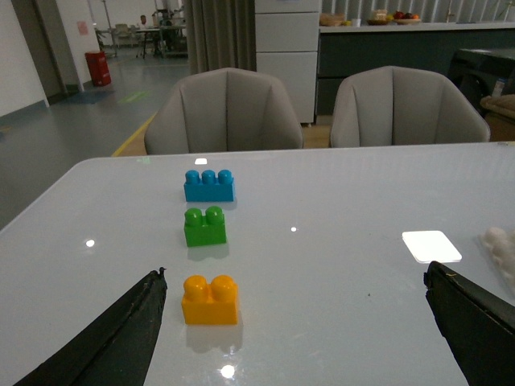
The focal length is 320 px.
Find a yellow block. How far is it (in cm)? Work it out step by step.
Pixel: (210, 300)
Opposite edges: (182, 300), (237, 300)
Apparent size = 237 - 182 = 55 px
Actual size ≈ 6.5 cm
Distance = focal length * actual size / apparent size = 320 * 6.5 / 55 = 37.8 cm
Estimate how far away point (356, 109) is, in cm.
99.6
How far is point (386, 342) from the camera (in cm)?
36.4
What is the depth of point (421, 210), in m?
0.599
